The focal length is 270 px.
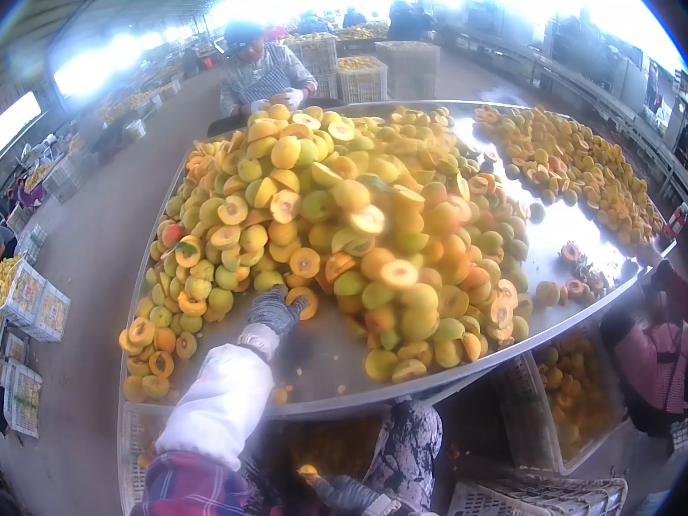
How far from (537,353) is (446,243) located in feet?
1.667

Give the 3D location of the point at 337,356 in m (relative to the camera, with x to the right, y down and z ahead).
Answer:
(-0.011, 0.188, 0.481)

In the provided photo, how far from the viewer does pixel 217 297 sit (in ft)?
1.737

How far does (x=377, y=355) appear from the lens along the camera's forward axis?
458mm

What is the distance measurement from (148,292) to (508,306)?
33.47 inches

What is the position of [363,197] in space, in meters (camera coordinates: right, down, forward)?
(0.033, -0.103, 0.439)

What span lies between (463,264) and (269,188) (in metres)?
0.381

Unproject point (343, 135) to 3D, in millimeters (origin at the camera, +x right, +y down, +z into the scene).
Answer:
(0, -269, 539)

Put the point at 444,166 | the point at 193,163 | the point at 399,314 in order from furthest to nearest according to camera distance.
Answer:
1. the point at 193,163
2. the point at 444,166
3. the point at 399,314

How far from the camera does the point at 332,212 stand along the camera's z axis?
0.486 meters

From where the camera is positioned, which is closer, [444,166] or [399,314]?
[399,314]

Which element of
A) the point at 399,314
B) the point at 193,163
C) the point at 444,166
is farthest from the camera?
the point at 193,163

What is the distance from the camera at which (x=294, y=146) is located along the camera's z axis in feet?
1.463

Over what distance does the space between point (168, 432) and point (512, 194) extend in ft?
3.386

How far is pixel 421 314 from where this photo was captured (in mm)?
417

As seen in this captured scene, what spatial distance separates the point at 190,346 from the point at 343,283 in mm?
380

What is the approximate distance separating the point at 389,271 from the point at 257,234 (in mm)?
262

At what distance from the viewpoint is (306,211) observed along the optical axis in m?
0.468

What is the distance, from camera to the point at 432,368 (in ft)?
1.375

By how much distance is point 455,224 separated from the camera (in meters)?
0.504

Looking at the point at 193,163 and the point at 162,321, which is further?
the point at 193,163

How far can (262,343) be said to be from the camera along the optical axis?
1.168 feet
